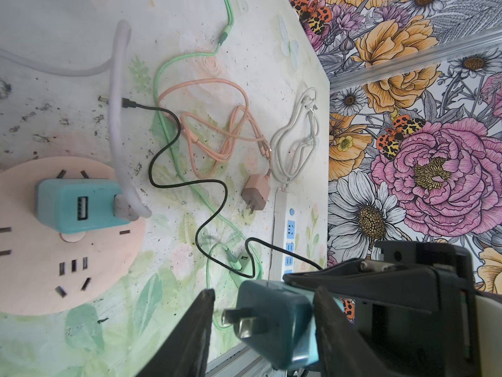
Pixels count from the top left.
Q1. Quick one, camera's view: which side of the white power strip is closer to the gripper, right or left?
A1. left

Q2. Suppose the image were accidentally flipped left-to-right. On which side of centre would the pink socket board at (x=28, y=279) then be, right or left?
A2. right

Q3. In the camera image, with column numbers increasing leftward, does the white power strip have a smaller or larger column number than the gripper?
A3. smaller

